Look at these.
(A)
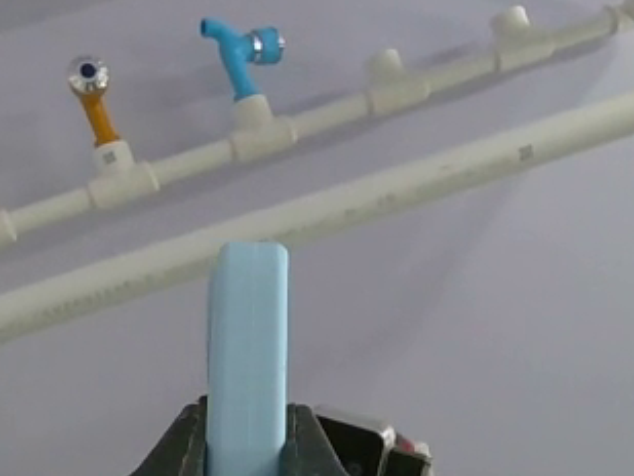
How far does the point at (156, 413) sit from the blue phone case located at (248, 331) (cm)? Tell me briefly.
About 72.6 cm.
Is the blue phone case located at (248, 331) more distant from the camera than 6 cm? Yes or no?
Yes
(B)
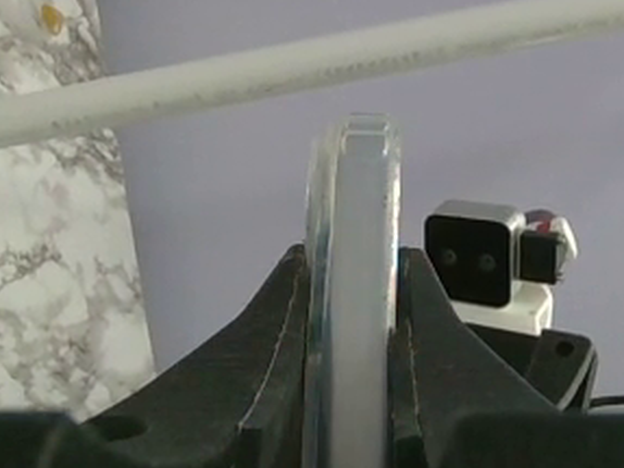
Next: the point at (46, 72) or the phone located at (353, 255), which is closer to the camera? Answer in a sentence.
The phone located at (353, 255) is nearer the lens.
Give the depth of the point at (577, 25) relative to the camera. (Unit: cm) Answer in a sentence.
I'd say 39.3 cm.
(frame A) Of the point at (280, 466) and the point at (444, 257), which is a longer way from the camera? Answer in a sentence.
The farther one is the point at (444, 257).
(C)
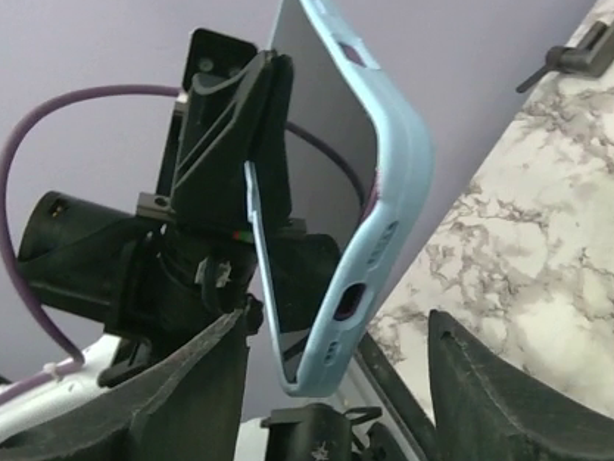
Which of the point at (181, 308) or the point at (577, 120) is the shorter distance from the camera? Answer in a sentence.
The point at (181, 308) is nearer the lens.
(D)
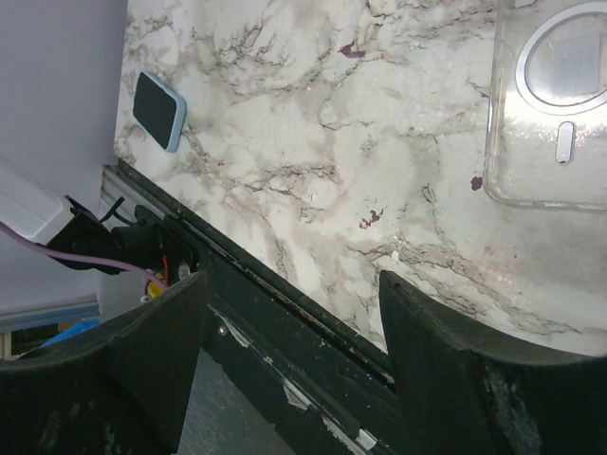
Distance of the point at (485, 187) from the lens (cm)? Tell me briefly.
Approximately 22.1 cm.
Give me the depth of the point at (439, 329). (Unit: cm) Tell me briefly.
Roughly 8.6 cm.
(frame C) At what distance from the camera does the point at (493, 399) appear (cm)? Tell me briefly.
8.4 cm or so.
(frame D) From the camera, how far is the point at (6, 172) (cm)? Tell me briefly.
37.7 cm.
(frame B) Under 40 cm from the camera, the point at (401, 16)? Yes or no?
No
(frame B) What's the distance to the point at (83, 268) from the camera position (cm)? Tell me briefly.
Around 71.4 cm.
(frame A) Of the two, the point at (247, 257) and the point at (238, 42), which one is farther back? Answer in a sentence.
The point at (238, 42) is the more distant one.
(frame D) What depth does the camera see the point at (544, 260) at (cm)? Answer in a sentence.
The camera is 20.4 cm from the point at (544, 260).
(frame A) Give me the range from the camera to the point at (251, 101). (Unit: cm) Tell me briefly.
Looks like 83.6 cm.
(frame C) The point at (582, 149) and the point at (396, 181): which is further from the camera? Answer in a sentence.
That would be the point at (582, 149).
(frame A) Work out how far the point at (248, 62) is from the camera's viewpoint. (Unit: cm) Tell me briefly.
92.2 cm from the camera.
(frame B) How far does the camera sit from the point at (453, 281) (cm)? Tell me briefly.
Maybe 38.2 cm.
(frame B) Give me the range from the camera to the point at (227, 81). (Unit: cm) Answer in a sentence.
The point at (227, 81) sits about 41.4 cm away.
